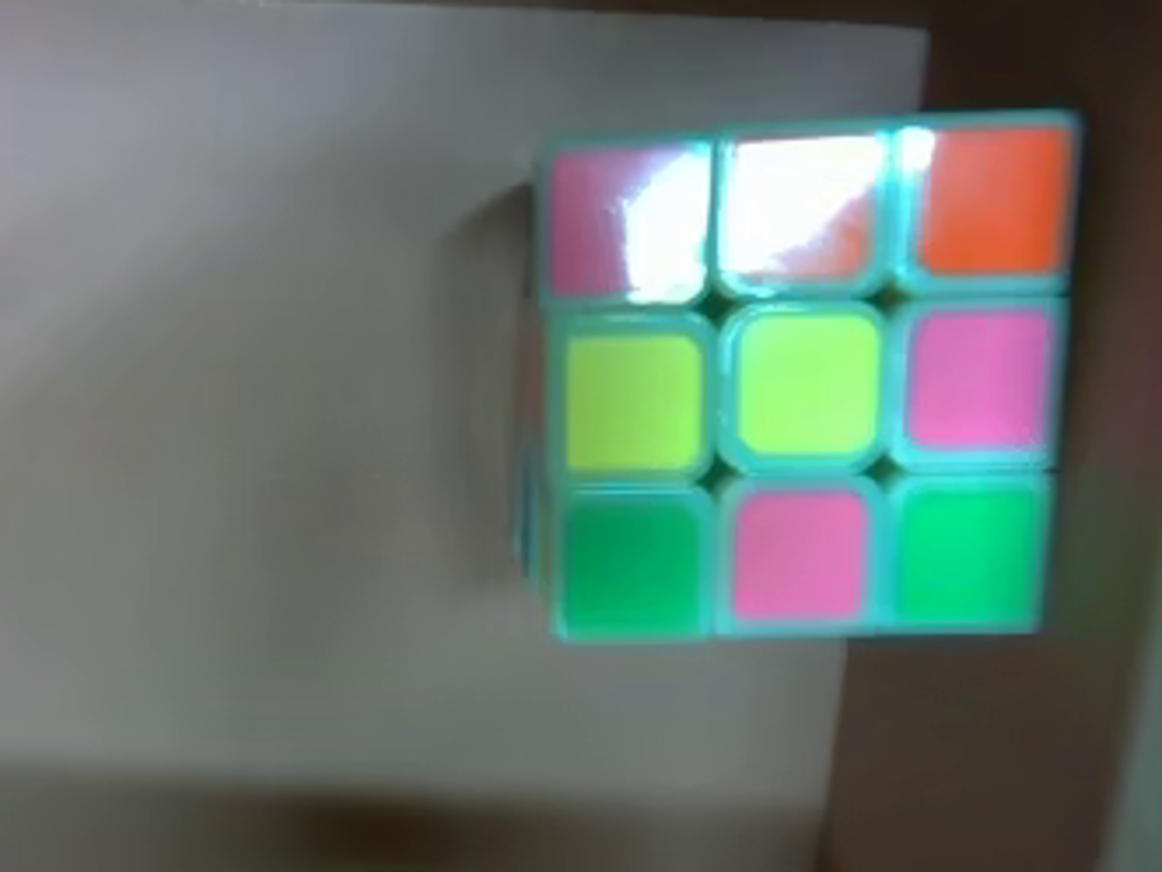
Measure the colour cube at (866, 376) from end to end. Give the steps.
Actual size ≈ 5.8 cm
Edge pixels: (533, 376), (1058, 376)
Size in pixels = 1058 - 533 = 525 px
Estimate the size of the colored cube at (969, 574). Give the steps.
Actual size ≈ 1.8 cm
Edge pixels: (968, 633), (973, 479)
Size in pixels = sqrt((973 - 968)^2 + (633 - 479)^2) = 154 px
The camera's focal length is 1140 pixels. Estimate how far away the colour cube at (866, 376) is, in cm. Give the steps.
Depth = focal length * actual size / size in pixels = 1140 * 5.8 / 525 = 12.6 cm
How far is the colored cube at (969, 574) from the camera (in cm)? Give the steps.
Depth = focal length * actual size / size in pixels = 1140 * 1.8 / 154 = 13.3 cm
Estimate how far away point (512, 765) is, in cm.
19.7
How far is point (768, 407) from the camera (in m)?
0.13
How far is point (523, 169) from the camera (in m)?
0.17
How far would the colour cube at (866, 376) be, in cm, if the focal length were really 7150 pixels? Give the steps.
Depth = focal length * actual size / size in pixels = 7150 * 5.8 / 525 = 79.0 cm
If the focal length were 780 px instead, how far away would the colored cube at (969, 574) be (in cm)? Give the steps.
Depth = focal length * actual size / size in pixels = 780 * 1.8 / 154 = 9.1 cm
